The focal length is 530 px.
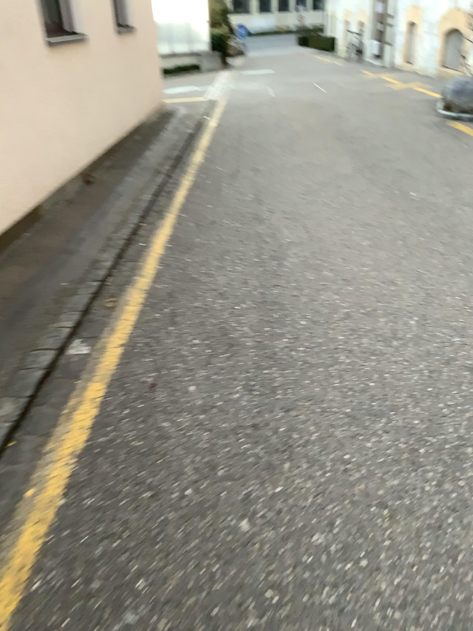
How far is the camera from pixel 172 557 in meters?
1.44

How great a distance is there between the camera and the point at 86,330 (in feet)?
8.68

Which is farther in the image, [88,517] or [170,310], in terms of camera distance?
[170,310]

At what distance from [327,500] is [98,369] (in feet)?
3.90

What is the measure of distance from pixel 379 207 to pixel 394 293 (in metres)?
1.52

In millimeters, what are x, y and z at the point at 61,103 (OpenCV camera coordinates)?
(-1461, -1723, 4418)

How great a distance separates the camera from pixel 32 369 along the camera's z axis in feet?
7.46

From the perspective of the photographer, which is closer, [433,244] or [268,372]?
[268,372]

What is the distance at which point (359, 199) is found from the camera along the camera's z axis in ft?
14.0

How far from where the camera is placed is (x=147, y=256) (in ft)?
11.5

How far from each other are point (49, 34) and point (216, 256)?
2.38 meters

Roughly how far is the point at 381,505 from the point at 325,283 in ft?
5.15

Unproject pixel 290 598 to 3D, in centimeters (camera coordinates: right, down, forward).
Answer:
(14, 72, 131)

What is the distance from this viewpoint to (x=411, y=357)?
7.26 feet

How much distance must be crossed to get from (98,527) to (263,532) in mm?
488

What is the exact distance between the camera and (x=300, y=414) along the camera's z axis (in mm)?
1947

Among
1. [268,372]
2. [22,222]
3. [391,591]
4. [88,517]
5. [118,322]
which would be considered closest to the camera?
[391,591]

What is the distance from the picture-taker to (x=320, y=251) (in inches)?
132

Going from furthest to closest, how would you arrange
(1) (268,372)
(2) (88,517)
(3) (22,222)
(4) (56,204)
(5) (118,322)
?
(4) (56,204), (3) (22,222), (5) (118,322), (1) (268,372), (2) (88,517)

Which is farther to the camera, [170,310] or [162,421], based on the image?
[170,310]

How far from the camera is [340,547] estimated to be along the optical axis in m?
1.43

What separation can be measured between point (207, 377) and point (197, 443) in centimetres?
41

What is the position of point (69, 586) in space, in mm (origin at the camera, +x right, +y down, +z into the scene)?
(-441, 736, 1393)
